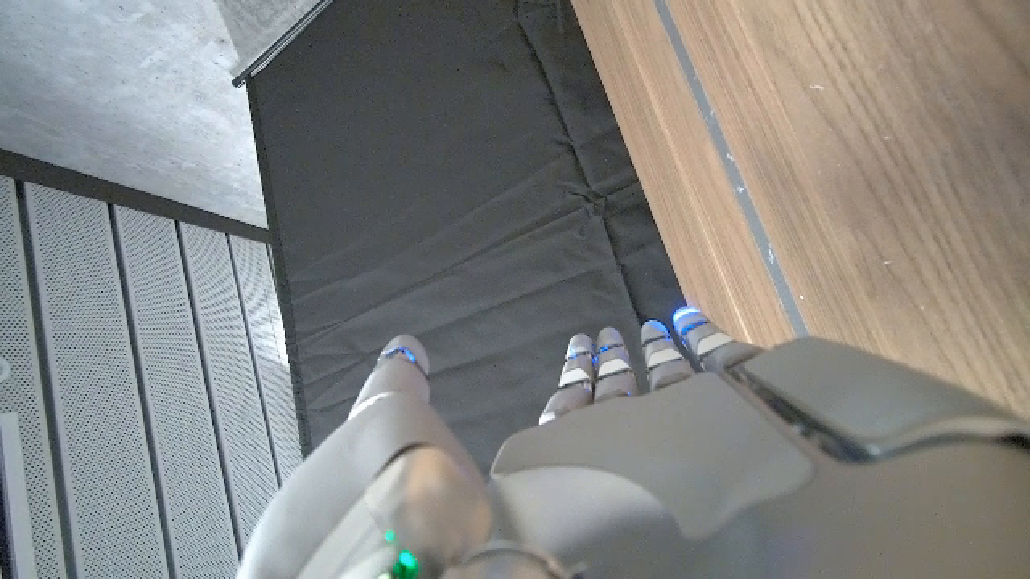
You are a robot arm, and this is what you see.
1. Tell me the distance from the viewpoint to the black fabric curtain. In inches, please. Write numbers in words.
thirty inches
